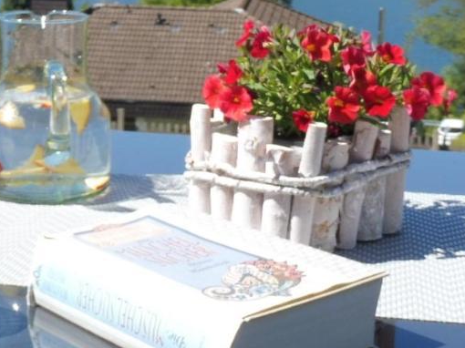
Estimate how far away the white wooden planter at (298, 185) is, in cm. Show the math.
Endpoints: (184, 174), (405, 181)
Real span ≈ 22.9 cm
Apparent span = √((405 - 184)² + (181 - 174)²) = 221 px
Focal length ≈ 1090 px
Distance from the camera = focal length × real span / apparent span = 1090 × 22.9 / 221 = 112.9 cm
